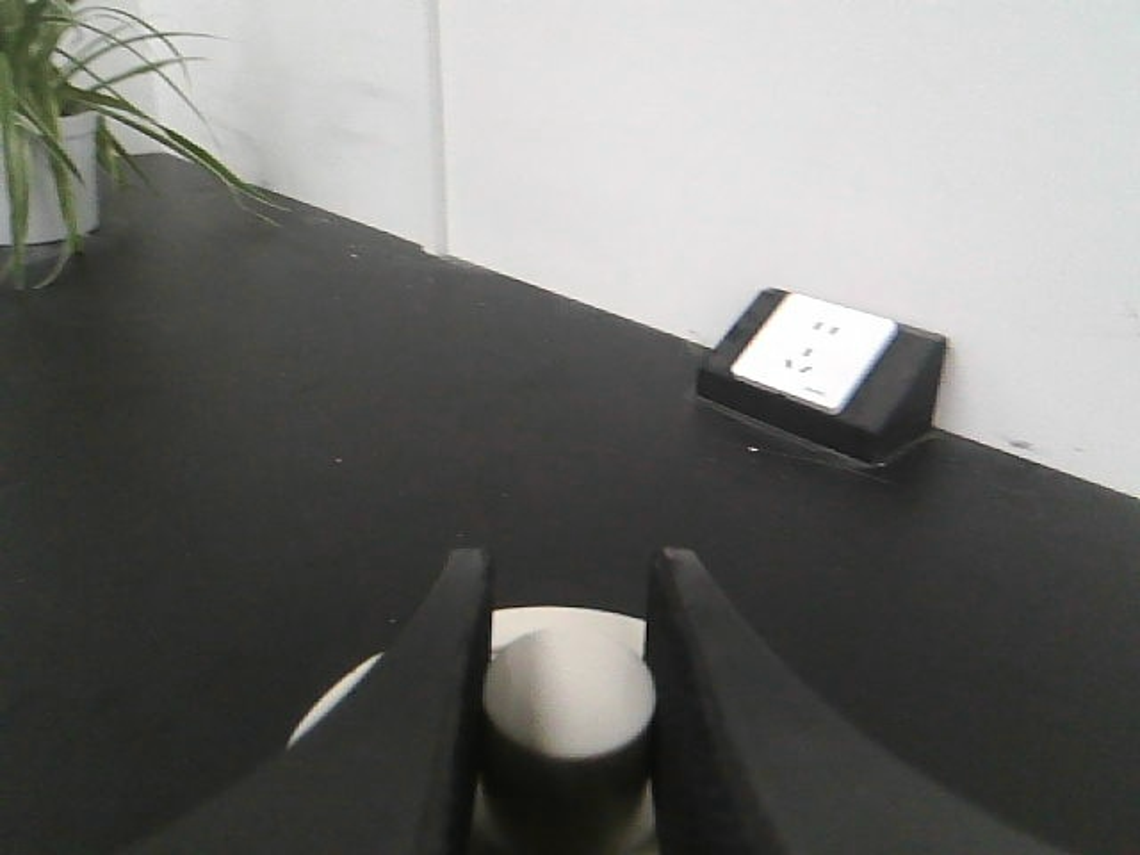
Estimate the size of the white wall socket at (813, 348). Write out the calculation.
True span ≈ 8.7 cm
Edge pixels: (761, 329), (869, 370)
Span in the image = √((869 - 761)² + (370 - 329)²) = 116 px
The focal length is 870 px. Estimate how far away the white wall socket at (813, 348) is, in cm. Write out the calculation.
Depth = focal length · true span / span in the image = 870 · 8.7 / 116 = 65.2 cm
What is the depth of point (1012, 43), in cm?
53.1
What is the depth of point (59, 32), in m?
0.93
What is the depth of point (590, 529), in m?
0.50
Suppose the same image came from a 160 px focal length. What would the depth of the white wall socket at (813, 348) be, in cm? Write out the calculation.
Depth = focal length · true span / span in the image = 160 · 8.7 / 116 = 12.0 cm
